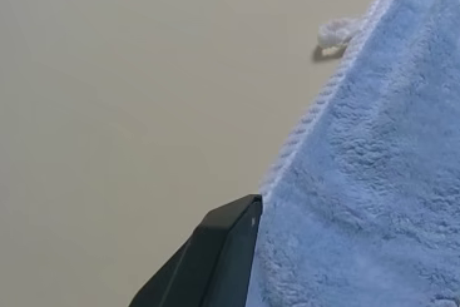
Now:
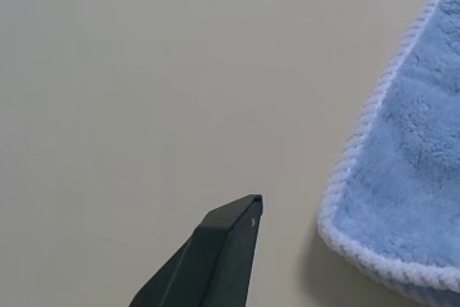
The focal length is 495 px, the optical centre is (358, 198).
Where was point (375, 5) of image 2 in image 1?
[259, 98]
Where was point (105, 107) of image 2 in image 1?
out of view
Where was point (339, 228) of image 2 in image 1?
out of view
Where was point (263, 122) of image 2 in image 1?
[118, 253]
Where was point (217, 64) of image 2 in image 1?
[75, 175]
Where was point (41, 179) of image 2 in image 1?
out of view
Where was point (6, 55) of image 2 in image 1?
out of view
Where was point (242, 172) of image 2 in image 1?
out of view
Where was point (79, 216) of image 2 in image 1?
out of view
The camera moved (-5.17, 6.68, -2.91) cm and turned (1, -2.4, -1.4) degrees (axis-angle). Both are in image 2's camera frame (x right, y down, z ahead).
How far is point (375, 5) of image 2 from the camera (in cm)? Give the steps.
Match in image 1: (259, 98)
Lens distortion: small
Corrected for the turn = (259, 98) rotated by (-1, 2.4, 1.4) degrees = (283, 106)
Parallax in y = 106 - 5 = 101 px
Pixels from centre = 106 - 198 = -92 px
Depth = (focal length * move down - pixels from centre * move ahead) / parallax = (495 * 6.68 - (-92) * (-2.91)) / 101 = (3306.6 - 267.72) / 101 = 3038.88 / 101 = 30.1 cm
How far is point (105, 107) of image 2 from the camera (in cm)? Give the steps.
Match in image 1: out of view, so can't triangulate
Depth by eye ≈ 27.3 cm
